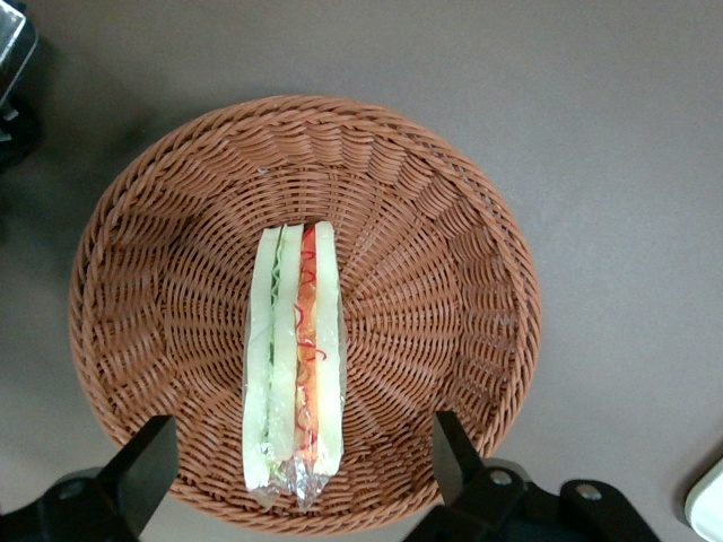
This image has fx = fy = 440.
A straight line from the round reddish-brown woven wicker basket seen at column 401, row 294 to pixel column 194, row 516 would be 0.261 metres long.
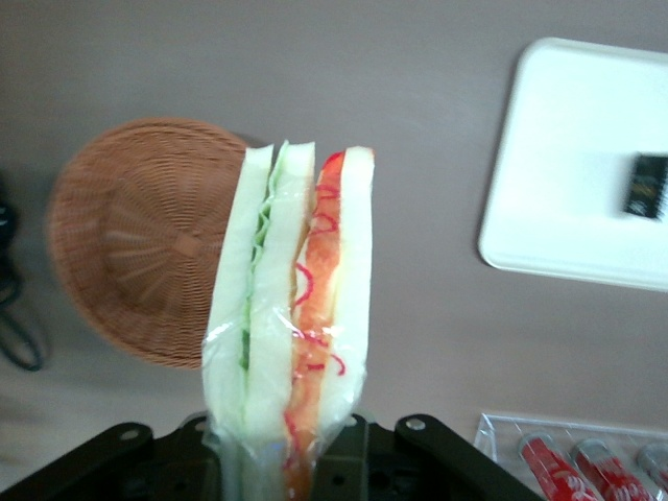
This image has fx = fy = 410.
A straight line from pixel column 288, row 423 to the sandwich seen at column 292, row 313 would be 0.028 metres long.
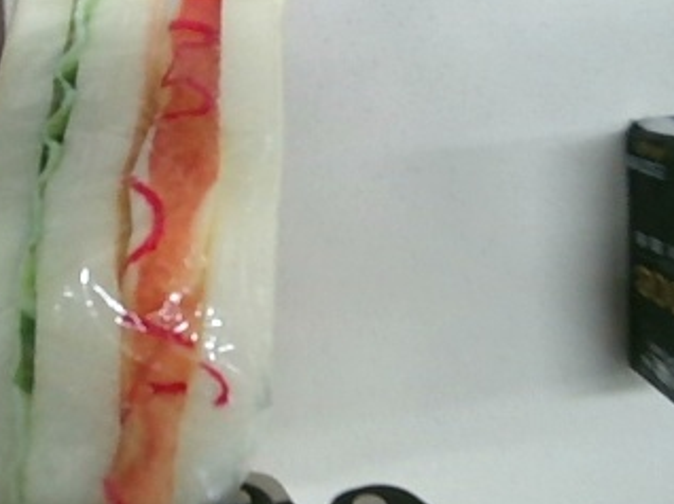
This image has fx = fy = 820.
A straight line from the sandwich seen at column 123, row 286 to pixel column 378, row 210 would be 0.133 metres long.
